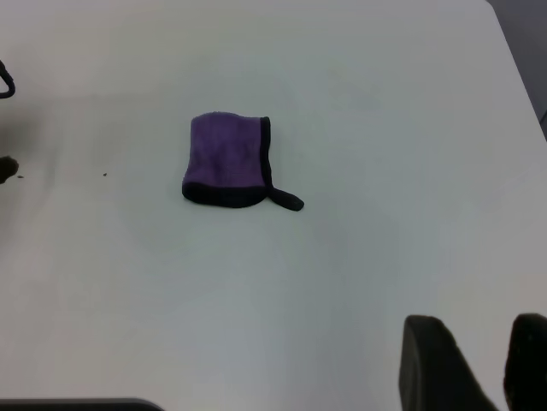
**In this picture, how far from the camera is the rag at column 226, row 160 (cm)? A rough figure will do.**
58 centimetres.

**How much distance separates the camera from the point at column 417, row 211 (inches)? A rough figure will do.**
22 inches.

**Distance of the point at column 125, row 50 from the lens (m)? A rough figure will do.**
0.70 metres.

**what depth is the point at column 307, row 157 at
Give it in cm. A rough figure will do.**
60 centimetres.

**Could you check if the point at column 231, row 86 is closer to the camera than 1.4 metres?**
Yep.

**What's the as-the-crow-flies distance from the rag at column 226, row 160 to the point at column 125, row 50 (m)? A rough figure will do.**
0.25 metres.

